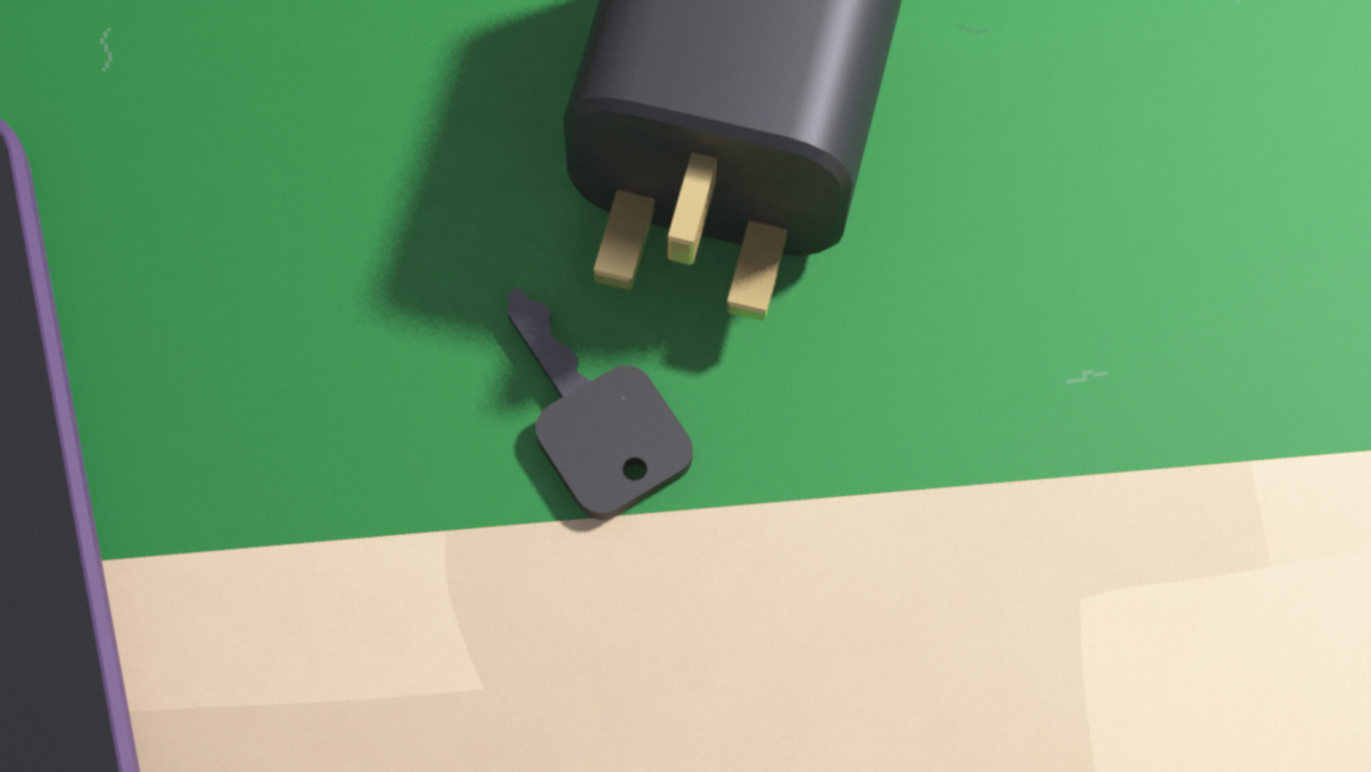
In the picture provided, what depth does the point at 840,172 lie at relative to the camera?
0.363 meters

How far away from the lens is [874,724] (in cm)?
36.5

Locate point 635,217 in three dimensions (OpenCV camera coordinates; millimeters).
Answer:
(-8, -27, 383)

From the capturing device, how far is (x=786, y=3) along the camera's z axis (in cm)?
36.7

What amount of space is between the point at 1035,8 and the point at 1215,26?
31mm

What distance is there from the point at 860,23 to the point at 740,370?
0.196ft

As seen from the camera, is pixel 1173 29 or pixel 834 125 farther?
pixel 1173 29

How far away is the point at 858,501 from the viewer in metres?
0.379

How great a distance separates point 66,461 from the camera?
14.59 inches

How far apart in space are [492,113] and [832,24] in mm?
68

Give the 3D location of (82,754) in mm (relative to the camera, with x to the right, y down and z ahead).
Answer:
(-90, 55, 353)

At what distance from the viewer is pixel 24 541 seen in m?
0.366

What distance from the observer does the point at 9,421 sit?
373 millimetres

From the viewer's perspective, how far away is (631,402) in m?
0.380

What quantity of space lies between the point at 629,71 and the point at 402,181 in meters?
0.055

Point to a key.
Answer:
(600, 422)

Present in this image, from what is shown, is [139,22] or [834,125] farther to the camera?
[139,22]
